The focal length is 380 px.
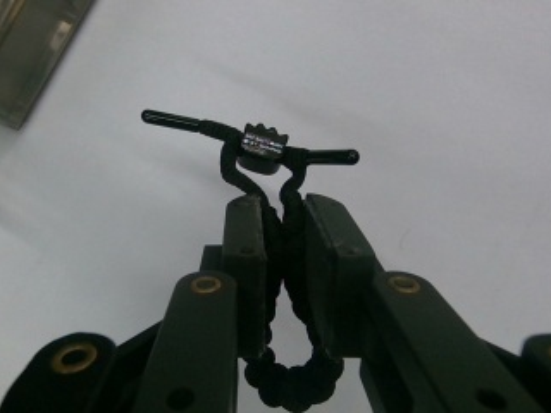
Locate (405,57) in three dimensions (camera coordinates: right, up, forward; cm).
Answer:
(6.0, 6.9, 17.7)

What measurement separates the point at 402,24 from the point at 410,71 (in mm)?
23

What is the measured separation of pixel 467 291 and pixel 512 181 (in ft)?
0.175

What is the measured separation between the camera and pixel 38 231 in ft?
0.567

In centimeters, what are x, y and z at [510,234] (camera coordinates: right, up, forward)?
(10.4, -1.3, 17.2)

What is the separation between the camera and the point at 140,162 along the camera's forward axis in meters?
0.175

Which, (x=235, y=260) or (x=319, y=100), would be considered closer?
(x=235, y=260)

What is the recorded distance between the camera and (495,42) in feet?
0.580

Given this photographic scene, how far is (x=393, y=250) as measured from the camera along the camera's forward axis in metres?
0.171

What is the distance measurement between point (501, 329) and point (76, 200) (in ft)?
0.664

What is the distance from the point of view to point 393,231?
6.77 inches

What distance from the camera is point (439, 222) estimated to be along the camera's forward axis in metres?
0.172

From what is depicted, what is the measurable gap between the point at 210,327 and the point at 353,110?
0.458 feet

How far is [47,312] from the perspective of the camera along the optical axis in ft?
0.559

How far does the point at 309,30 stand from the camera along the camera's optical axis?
0.583 ft

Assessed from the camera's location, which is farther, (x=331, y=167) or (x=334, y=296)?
(x=331, y=167)

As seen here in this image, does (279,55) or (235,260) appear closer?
(235,260)

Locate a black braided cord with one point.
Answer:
(231, 162)
